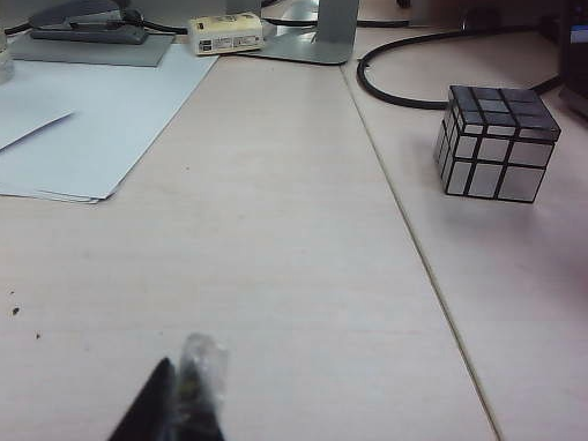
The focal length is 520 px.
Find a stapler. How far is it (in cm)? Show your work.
Location: (96, 19)
Edges: (41, 12), (137, 16)
Apparent size = sqrt((137 - 41)**2 + (16 - 12)**2) = 96 px
Actual size ~ 11.1 cm
Depth = focal length * actual size / apparent size = 520 * 11.1 / 96 = 60.1 cm
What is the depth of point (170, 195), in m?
0.366
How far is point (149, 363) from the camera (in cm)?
25.4
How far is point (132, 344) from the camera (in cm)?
26.3
